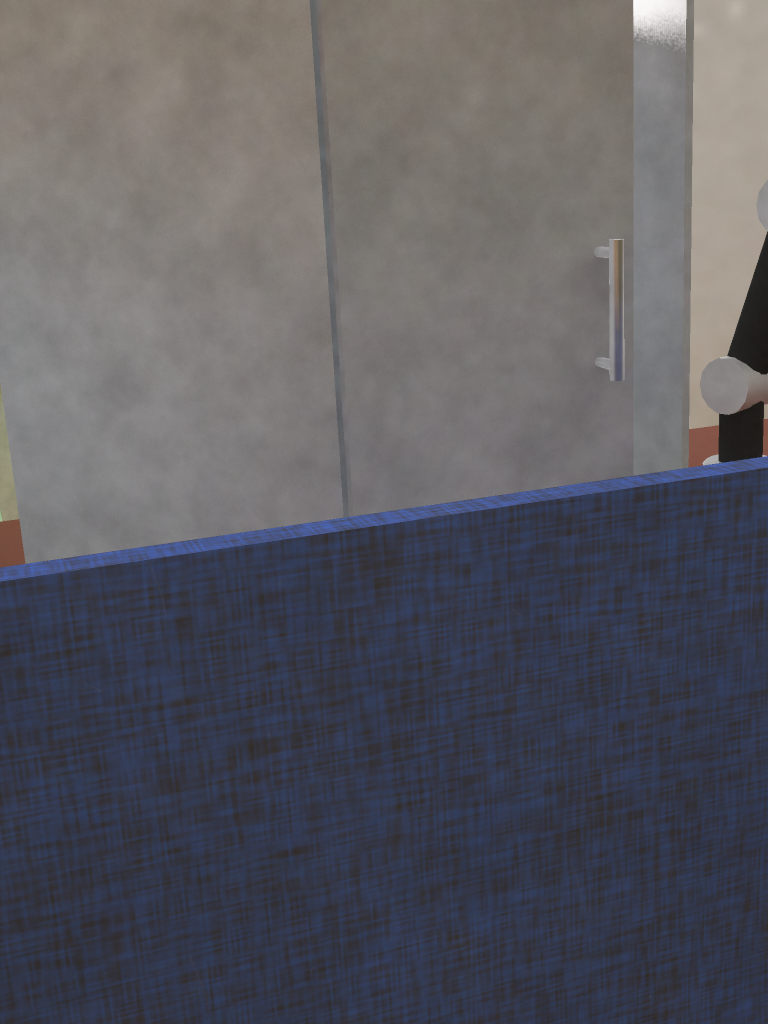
> depth from camera for the surface at (155, 904)
(in centimetres)
54.4 cm
> Distance of the surface at (684, 443) from the lens (centimetres)?
121.2 cm
> Am I right that the surface at (729, 405) is closer to the camera than the surface at (80, 261), or not? Yes or no?
No
> From where this photo was taken, how far away is the surface at (270, 330) (centimetres)?
90.3 cm
> What depth would a depth sensor at the camera report for the surface at (292, 197) (centimetres)?
87.0 cm
> What's the distance to the surface at (172, 470) from the camera position (centimetres)?
96.2 cm
> The surface at (292, 197) and the surface at (729, 405): distance (centimetres)?
69.4 cm
